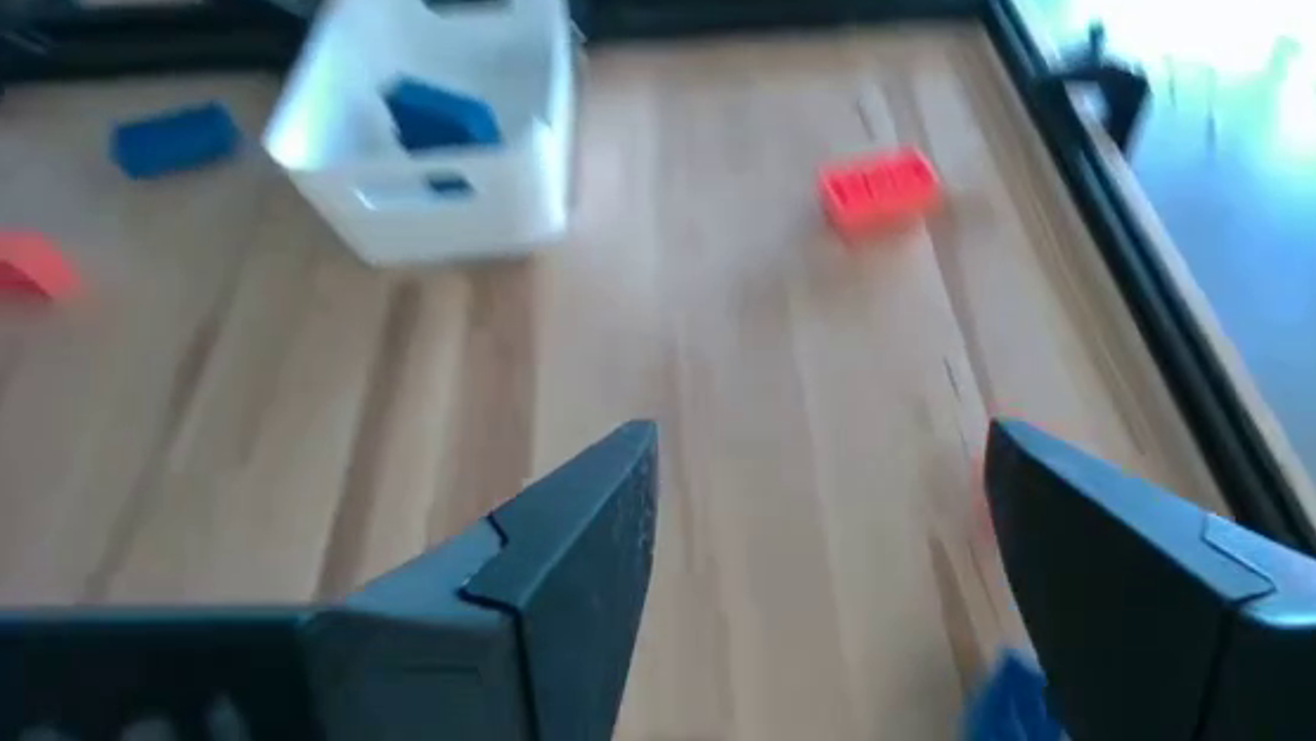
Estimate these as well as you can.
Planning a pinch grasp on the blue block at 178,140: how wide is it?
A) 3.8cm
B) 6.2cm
A) 3.8cm

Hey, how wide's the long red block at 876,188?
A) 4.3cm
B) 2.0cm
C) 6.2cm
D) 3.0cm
A) 4.3cm

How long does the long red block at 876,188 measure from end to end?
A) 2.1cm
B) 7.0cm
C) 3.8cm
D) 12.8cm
B) 7.0cm

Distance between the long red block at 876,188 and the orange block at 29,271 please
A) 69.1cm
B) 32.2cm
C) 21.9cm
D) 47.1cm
D) 47.1cm

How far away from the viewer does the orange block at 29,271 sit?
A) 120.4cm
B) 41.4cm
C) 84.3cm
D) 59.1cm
B) 41.4cm

